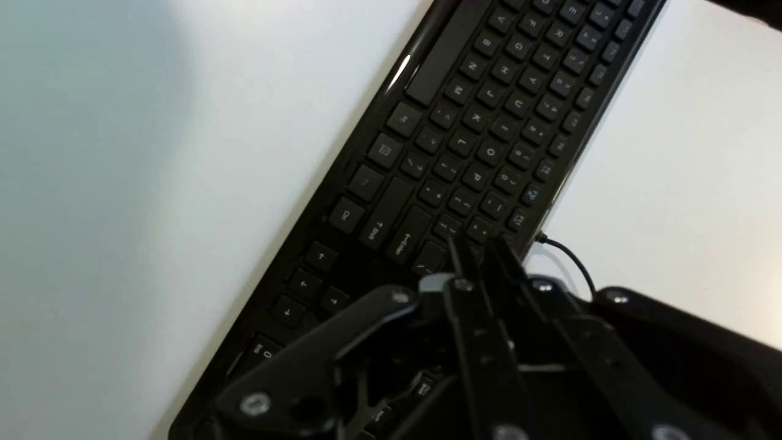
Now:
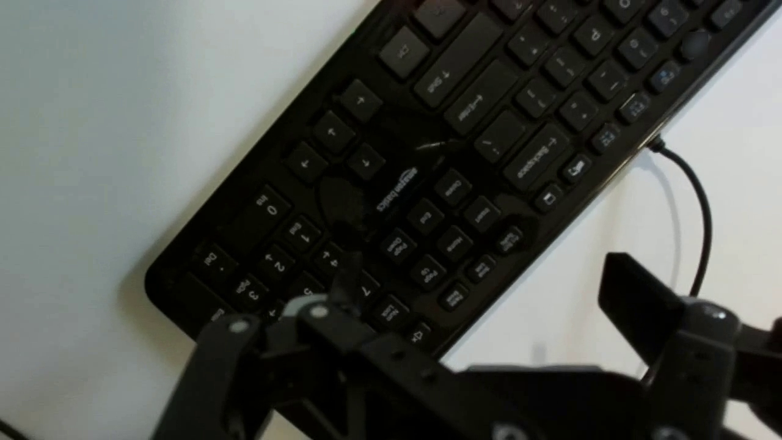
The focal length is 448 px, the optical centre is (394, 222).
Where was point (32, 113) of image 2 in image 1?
[55, 320]
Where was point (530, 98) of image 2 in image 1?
[444, 228]
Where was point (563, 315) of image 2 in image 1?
hidden
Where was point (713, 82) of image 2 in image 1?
[568, 185]
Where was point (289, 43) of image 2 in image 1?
[258, 222]
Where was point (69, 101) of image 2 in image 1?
[86, 304]
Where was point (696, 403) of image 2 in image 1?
on the gripper
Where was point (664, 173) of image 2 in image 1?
[554, 255]
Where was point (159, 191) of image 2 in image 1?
[169, 359]
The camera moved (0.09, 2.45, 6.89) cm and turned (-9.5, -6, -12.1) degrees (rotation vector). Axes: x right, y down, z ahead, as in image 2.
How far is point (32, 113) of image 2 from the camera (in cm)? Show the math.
Same point in image 1: (55, 320)
Lens distortion: small
Without the rotation = (55, 320) rotated by (9.5, 6, 12.1) degrees = (122, 178)
Parallax in x = 122 − 32 = 90 px
Pixels from centre = 122 − 394 = -272 px
Depth = (focal length × move right − pixels from centre × move ahead) ÷ parallax = (448 × 0.09 − (-272) × 6.89) ÷ 90 = (40.32 − (-1874.08)) ÷ 90 = 1914.4 ÷ 90 = 21.3 cm
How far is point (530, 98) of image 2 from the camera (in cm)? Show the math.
Same point in image 1: (444, 228)
Lens distortion: small
Without the rotation = (444, 228) rotated by (9.5, 6, 12.1) degrees = (498, 169)
Parallax in y = 169 − 98 = 71 px
Pixels from centre = 169 − 222 = -53 px
Depth = (focal length × move down − pixels from centre × move ahead) ÷ parallax = (448 × 2.45 − (-53) × 6.89) ÷ 71 = (1097.6 − (-365.17)) ÷ 71 = 1462.77 ÷ 71 = 20.6 cm
